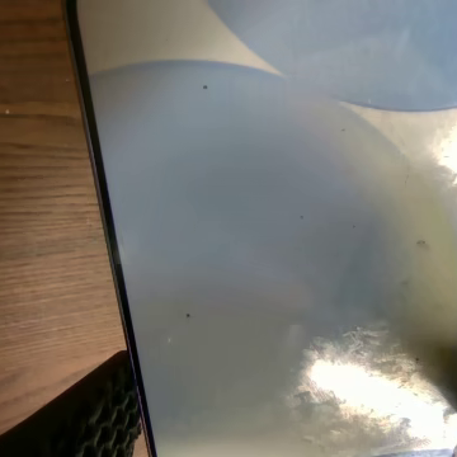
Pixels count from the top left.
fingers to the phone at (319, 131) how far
approximately 57 mm

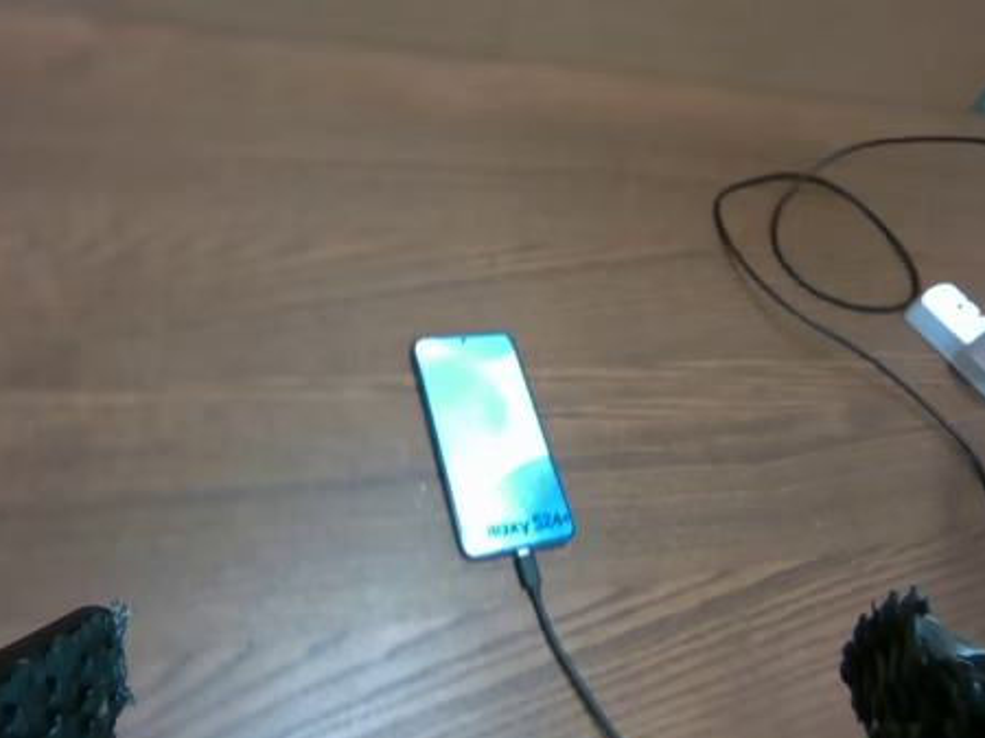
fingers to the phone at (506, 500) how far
approximately 354 mm

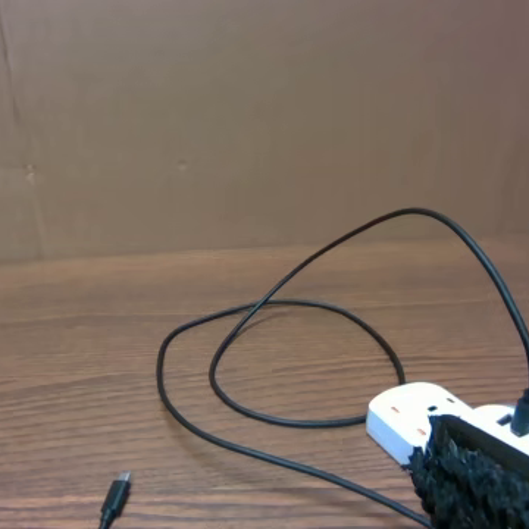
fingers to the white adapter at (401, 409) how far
approximately 278 mm

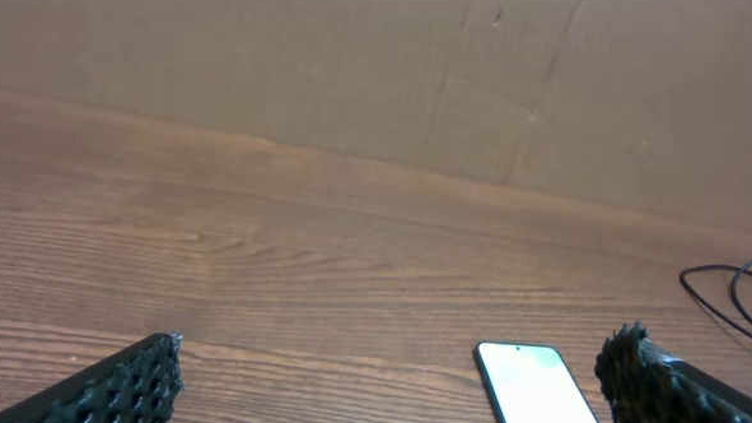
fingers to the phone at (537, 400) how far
approximately 258 mm

